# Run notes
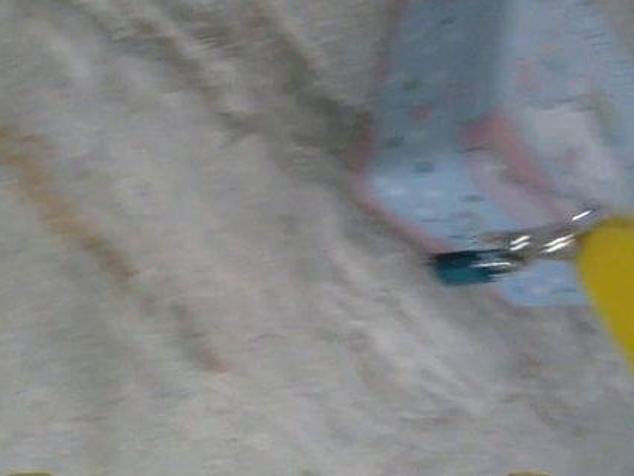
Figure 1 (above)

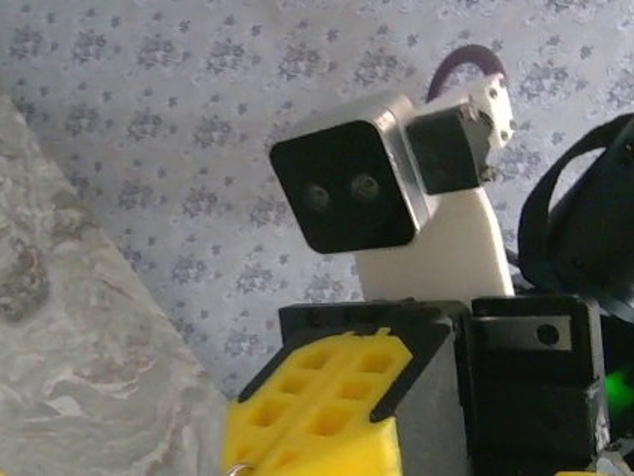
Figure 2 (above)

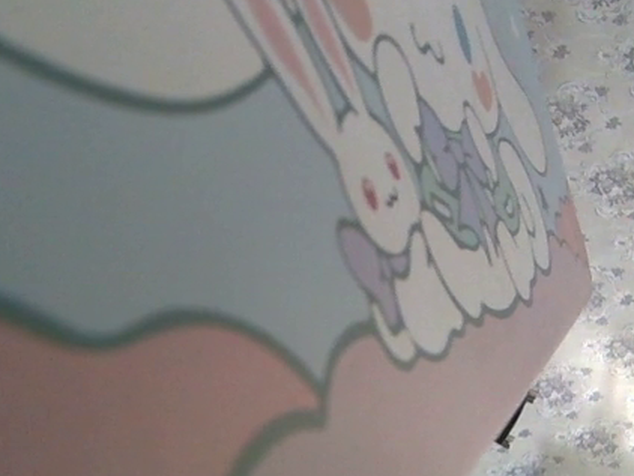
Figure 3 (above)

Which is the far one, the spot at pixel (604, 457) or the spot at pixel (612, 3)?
spot at pixel (604, 457)
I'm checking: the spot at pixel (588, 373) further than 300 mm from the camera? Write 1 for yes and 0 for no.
1
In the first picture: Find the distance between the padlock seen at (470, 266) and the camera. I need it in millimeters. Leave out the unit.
311
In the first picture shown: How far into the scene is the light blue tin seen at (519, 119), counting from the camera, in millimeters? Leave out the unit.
249
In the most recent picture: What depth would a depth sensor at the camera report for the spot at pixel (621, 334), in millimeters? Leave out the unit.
650
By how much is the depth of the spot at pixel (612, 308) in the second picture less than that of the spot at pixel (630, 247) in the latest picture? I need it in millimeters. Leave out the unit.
407
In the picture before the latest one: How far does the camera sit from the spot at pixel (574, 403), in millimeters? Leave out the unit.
159
